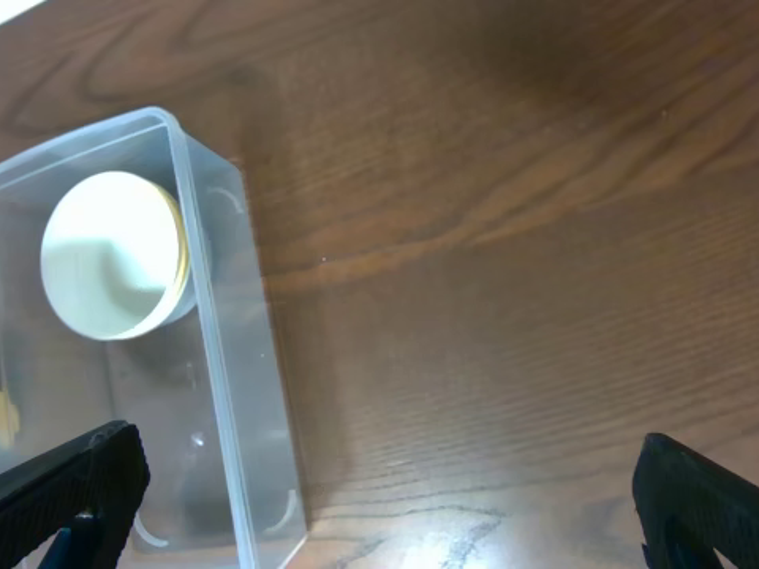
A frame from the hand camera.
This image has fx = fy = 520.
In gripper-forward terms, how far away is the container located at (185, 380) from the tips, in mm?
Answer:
I'd say 266 mm.
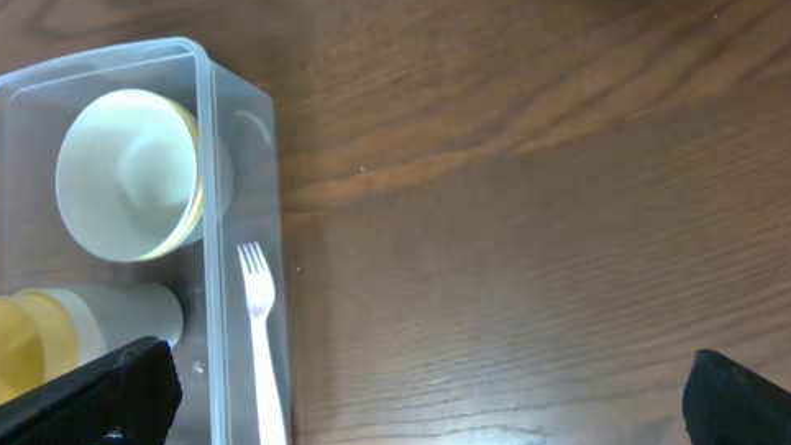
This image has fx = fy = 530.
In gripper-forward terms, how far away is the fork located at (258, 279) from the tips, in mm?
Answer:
I'd say 232 mm.
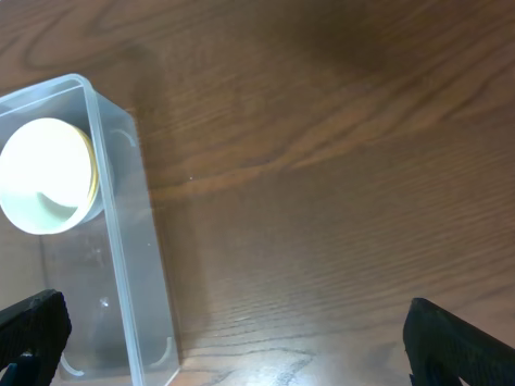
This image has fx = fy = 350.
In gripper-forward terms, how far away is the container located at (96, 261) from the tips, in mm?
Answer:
I'd say 266 mm.
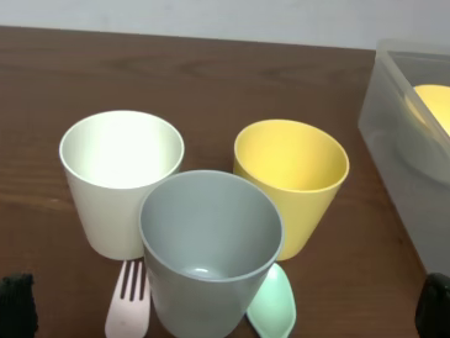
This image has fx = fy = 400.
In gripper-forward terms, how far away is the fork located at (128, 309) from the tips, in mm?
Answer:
I'd say 112 mm.
